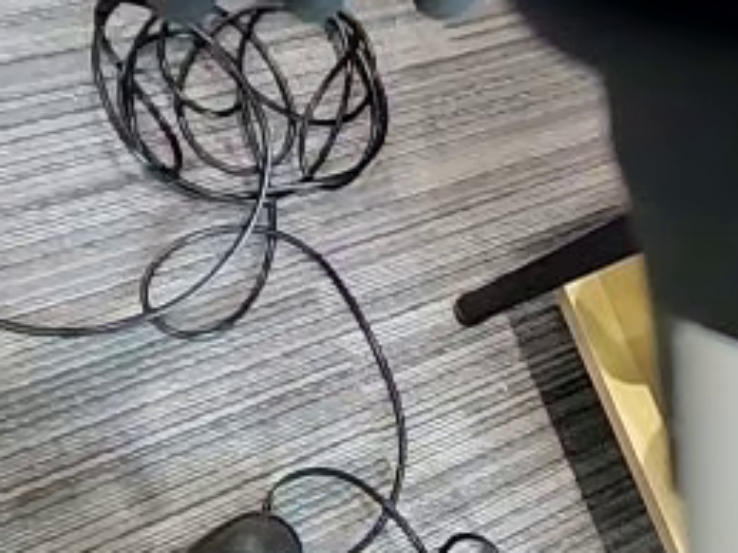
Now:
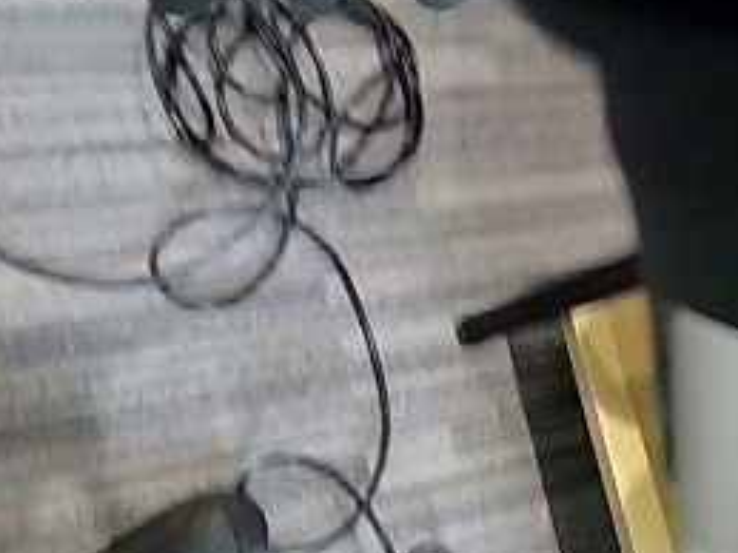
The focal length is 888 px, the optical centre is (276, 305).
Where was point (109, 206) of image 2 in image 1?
[91, 251]
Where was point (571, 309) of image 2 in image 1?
[565, 284]
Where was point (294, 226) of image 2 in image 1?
[278, 237]
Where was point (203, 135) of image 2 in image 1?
[171, 162]
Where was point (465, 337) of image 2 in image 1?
[466, 319]
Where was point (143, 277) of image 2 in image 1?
[138, 316]
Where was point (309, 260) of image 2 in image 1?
[298, 269]
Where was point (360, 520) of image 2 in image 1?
[388, 521]
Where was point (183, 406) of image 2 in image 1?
[199, 436]
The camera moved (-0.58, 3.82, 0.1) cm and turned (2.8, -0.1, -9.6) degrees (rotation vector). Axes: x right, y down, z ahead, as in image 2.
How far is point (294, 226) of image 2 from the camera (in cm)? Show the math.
Match in image 1: (278, 237)
Lens distortion: small
Corrected for the turn = (278, 237) rotated by (-2.8, 0.1, 9.6) degrees = (287, 282)
Disparity in y = 282 - 226 = 56 px
Pixels from centre = 282 - 305 = -23 px
Depth = (focal length · move down - pixels from centre · move ahead) / disparity = (888 · 3.82 - (-23) · 0.1) / 56 = (3392.16 - (-2.3)) / 56 = 3394.46 / 56 = 60.6 cm
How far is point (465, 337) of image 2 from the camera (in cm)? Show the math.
Match in image 1: (466, 319)
Lens distortion: small
Corrected for the turn = (466, 319) rotated by (-2.8, 0.1, 9.6) degrees = (460, 394)
Disparity in y = 394 - 337 = 57 px
Pixels from centre = 394 - 305 = 89 px
Depth = (focal length · move down - pixels from centre · move ahead) / disparity = (888 · 3.82 - 89 · 0.1) / 57 = (3392.16 - 8.9) / 57 = 3383.26 / 57 = 59.4 cm
